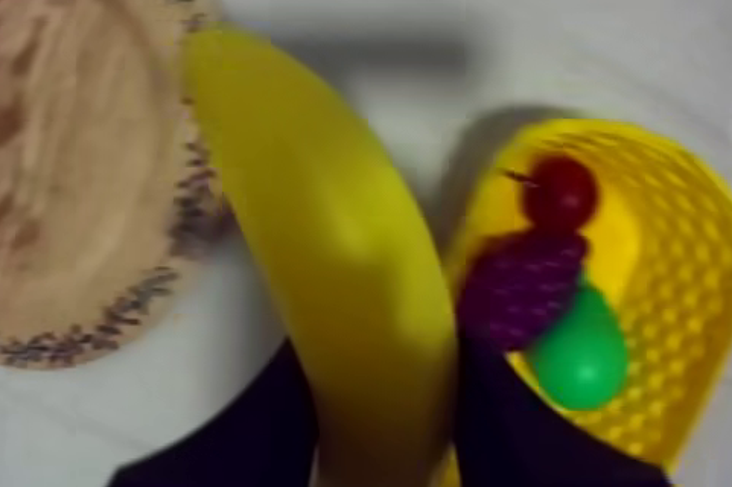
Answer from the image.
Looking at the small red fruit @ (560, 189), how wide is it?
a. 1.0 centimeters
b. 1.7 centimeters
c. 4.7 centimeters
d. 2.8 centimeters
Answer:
c. 4.7 centimeters
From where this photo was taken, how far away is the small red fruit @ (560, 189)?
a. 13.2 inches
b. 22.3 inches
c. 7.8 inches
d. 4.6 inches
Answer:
a. 13.2 inches
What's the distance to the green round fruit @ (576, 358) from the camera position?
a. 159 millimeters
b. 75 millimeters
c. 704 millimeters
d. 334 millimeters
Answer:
d. 334 millimeters
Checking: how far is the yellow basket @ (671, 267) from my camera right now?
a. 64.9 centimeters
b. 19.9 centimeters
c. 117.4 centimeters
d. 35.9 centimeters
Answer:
d. 35.9 centimeters
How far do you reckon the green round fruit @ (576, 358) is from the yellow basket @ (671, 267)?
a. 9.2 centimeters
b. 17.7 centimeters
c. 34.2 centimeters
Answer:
a. 9.2 centimeters
